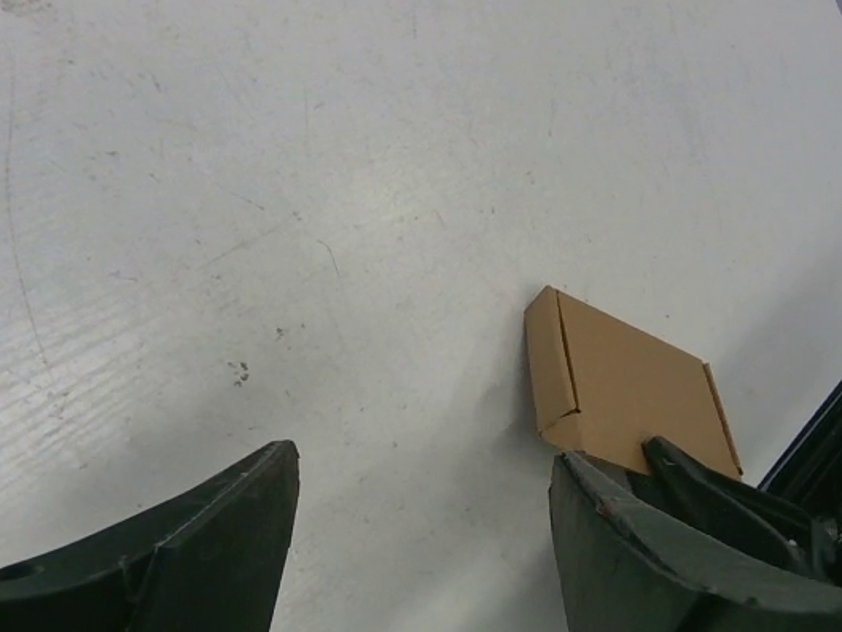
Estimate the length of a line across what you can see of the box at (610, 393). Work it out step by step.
True size ≈ 13.2 cm
Edge pixels: (528, 354), (737, 455)
Size in the image = √((737 − 528)² + (455 − 354)²) = 232 px
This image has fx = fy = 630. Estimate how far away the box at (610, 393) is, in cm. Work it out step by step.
Distance from the camera = focal length × true size ÷ size in the image = 630 × 13.2 ÷ 232 = 35.8 cm
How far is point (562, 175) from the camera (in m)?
0.383
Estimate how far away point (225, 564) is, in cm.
10.3
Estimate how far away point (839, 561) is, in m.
0.241
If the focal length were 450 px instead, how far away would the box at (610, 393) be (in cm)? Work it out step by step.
Distance from the camera = focal length × true size ÷ size in the image = 450 × 13.2 ÷ 232 = 25.6 cm
